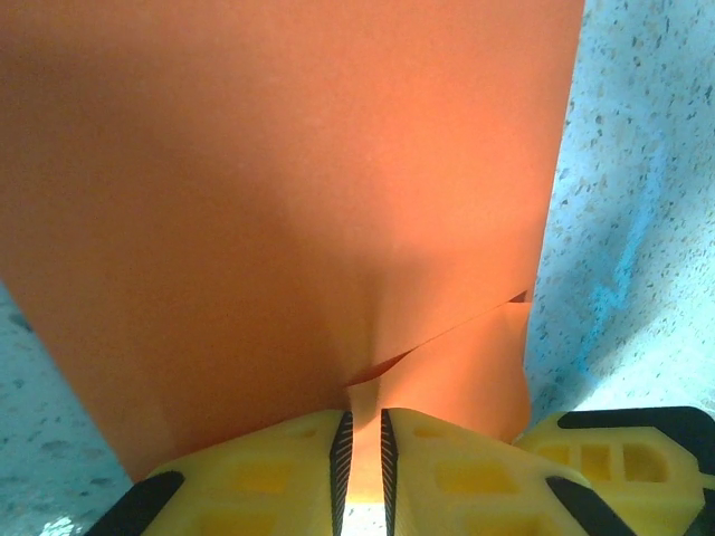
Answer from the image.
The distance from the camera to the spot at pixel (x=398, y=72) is sixty-seven millimetres.
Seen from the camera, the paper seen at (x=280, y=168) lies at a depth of sixty-three millimetres.
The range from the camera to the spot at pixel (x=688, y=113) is one hundred twenty-seven millimetres.
